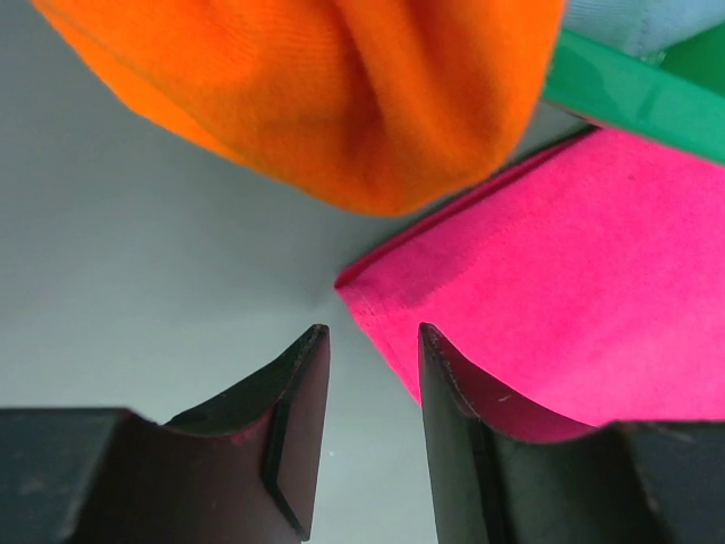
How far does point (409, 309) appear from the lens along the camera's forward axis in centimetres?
16.8

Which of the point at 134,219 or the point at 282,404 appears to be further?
the point at 134,219

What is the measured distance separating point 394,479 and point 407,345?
83 millimetres

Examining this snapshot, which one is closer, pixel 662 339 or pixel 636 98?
pixel 636 98

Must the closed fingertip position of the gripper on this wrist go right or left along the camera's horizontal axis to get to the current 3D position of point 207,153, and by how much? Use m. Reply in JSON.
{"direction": "left", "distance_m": 0.049}

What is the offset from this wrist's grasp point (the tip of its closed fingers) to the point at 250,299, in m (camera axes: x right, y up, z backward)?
(-0.043, 0.010, -0.008)

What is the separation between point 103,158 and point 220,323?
6.5 centimetres

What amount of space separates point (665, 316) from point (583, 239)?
0.06m

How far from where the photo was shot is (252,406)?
76mm

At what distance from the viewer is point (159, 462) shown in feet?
0.13

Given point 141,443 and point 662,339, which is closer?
point 141,443

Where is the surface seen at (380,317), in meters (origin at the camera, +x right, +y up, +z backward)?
(0.004, -0.017, -0.168)

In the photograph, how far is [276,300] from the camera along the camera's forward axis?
0.16 meters

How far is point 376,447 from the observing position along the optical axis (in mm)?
203

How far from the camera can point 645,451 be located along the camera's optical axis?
0.104ft

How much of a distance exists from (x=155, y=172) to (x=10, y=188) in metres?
0.04

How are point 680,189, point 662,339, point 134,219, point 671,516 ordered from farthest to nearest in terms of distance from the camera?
point 662,339 > point 680,189 > point 134,219 > point 671,516

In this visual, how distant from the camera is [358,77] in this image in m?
0.05

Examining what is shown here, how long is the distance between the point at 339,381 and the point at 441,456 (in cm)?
9.5

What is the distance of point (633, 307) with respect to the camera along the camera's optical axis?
18.6 cm

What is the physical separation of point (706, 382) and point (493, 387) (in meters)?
0.19

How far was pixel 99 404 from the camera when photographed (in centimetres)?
16.8

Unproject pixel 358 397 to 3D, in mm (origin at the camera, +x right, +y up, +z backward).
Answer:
(-4, -52, -186)

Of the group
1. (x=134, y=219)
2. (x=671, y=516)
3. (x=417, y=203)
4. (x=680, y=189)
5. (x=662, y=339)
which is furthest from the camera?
(x=662, y=339)

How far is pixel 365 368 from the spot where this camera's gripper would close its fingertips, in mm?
37

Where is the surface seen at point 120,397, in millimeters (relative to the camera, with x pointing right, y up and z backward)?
(-95, -48, -168)

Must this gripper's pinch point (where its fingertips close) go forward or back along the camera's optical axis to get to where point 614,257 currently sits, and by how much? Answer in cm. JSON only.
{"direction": "forward", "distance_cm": 2.2}
